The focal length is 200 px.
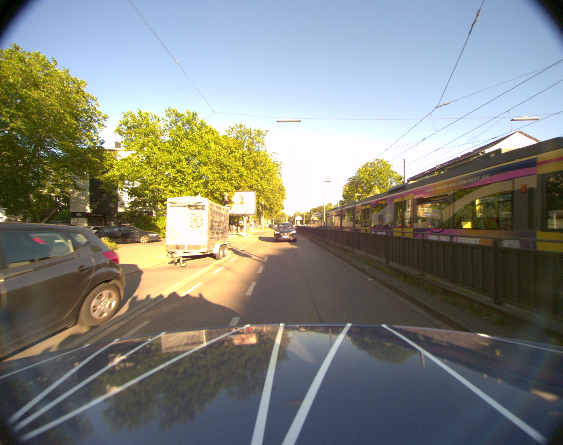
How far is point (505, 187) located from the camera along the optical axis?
4954 millimetres

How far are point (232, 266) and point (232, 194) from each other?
14074 millimetres

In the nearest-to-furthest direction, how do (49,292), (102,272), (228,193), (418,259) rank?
(49,292) < (102,272) < (418,259) < (228,193)

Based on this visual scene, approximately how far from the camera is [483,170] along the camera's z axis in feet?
18.6

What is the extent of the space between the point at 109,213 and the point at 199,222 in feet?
96.5

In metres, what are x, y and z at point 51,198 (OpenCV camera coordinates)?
(-25.80, -2.92, 22.05)

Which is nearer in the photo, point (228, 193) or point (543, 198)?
point (543, 198)

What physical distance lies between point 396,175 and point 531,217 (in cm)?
4612

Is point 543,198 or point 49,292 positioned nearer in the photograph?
point 49,292

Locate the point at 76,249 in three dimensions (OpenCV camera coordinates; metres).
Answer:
(-3.06, 0.36, 2.94)

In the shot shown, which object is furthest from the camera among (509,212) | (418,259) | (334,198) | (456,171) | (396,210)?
(334,198)

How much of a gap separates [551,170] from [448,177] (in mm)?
2777

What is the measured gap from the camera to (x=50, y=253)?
2633 mm

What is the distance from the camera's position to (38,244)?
2.51 meters

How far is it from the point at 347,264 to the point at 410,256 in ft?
9.65

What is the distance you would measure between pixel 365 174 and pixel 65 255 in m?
48.8

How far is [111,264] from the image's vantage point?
352cm

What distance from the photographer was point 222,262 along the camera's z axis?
8.87m

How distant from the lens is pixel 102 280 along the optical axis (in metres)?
3.15

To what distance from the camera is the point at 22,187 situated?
20.8 m

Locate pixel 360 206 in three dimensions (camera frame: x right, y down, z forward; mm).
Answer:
(5637, -1336, 14327)

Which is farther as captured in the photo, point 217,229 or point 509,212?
point 217,229

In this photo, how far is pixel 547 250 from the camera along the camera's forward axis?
13.9 ft
